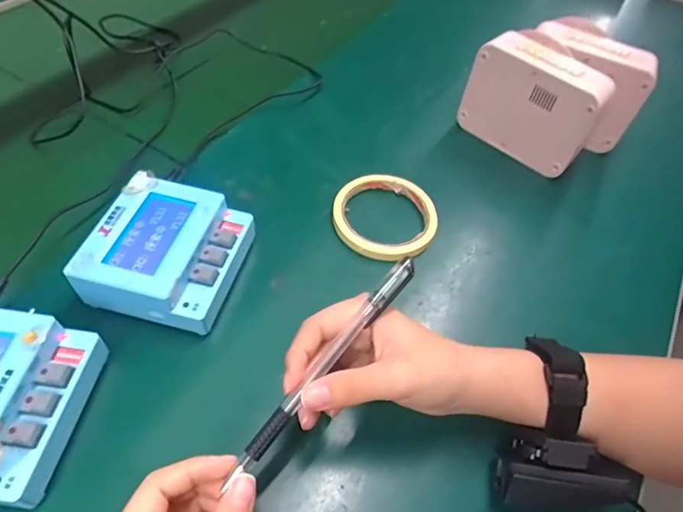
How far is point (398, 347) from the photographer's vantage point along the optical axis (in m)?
0.267

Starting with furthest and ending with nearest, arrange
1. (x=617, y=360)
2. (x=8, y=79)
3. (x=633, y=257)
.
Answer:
1. (x=8, y=79)
2. (x=633, y=257)
3. (x=617, y=360)

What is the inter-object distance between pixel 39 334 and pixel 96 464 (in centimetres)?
8.9

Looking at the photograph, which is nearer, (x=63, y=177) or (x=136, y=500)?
(x=136, y=500)

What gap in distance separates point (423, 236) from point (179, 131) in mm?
283

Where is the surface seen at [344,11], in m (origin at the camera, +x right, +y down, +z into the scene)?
(0.005, -0.364, 0.704)

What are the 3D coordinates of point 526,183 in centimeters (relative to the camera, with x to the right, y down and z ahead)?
(18.9, -7.4, 47.8)

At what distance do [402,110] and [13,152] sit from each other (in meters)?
0.399

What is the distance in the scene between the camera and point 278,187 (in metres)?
0.442

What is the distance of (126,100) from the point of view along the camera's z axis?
0.526 meters

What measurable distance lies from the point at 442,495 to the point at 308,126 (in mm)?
364

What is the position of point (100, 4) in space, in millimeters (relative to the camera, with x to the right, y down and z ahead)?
(-363, -378, 720)

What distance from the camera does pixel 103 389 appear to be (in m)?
0.320

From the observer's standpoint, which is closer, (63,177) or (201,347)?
(201,347)

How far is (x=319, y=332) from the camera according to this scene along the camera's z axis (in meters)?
0.269

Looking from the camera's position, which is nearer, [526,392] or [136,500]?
[136,500]

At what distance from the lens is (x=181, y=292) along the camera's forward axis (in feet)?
1.106

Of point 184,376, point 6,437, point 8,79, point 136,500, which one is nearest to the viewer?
point 136,500

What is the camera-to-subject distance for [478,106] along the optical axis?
0.486 m

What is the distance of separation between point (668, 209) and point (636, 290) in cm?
8.9

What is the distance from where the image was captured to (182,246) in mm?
343

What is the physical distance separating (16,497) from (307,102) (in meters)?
0.423

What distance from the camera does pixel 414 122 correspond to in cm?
51.7
